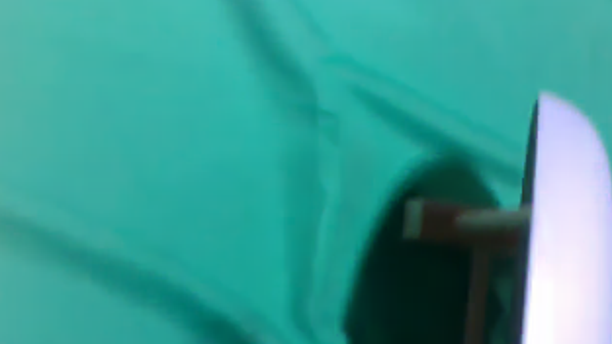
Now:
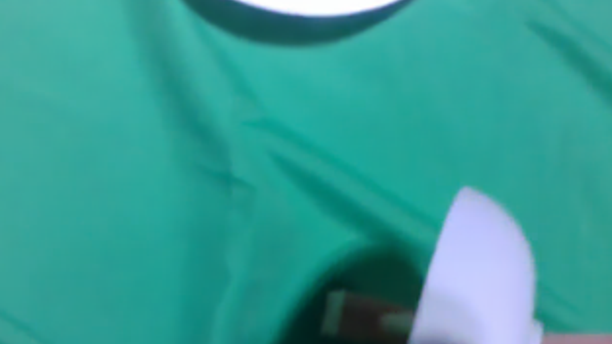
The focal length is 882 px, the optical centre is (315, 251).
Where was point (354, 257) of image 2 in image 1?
[424, 168]
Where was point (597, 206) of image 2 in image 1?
out of view
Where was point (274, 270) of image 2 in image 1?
[359, 187]
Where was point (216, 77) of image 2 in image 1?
[292, 21]
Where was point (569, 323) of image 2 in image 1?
hidden
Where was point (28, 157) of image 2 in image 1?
[146, 110]
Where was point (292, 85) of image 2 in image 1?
[356, 21]
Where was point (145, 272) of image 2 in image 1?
[254, 199]
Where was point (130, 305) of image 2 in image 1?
[245, 229]
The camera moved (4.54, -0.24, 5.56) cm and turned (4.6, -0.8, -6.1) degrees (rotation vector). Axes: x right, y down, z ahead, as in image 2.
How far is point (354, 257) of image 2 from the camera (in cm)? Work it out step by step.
Match in image 1: (424, 168)
Lens distortion: small
Without the rotation = (424, 168) rotated by (-4.6, 0.8, 6.1) degrees = (441, 251)
Parallax in x = 441 - 354 = 87 px
Pixels from centre = 441 - 315 = 126 px
Depth = (focal length * move right - pixels from centre * move ahead) / parallax = (882 * 4.54 - 126 * 5.56) / 87 = (4004.28 - 700.56) / 87 = 3303.72 / 87 = 38.0 cm
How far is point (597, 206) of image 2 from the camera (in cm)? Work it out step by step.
Match in image 1: out of view, so can't triangulate
Depth: about 43.0 cm
